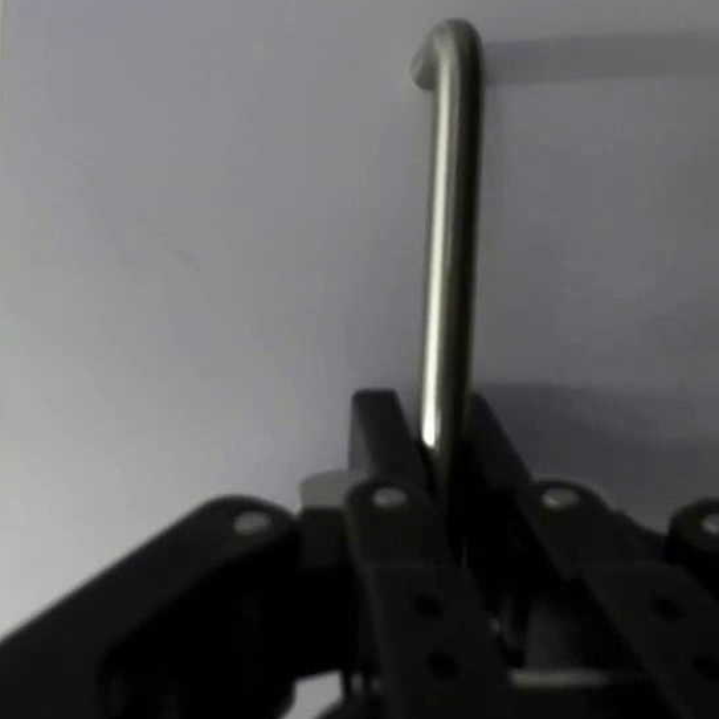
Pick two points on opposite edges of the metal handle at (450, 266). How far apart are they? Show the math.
True size: about 6.9 cm
Edge pixels: (444, 21), (455, 453)
Size in pixels = sqrt((455 - 444)^2 + (453 - 21)^2) = 432 px
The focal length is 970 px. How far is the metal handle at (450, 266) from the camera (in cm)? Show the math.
Distance = focal length * true size / size in pixels = 970 * 6.9 / 432 = 15.5 cm
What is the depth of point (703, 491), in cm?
17.0
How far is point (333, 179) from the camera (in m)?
0.173
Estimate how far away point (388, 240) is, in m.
0.172
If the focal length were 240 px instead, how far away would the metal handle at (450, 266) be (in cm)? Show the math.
Distance = focal length * true size / size in pixels = 240 * 6.9 / 432 = 3.8 cm
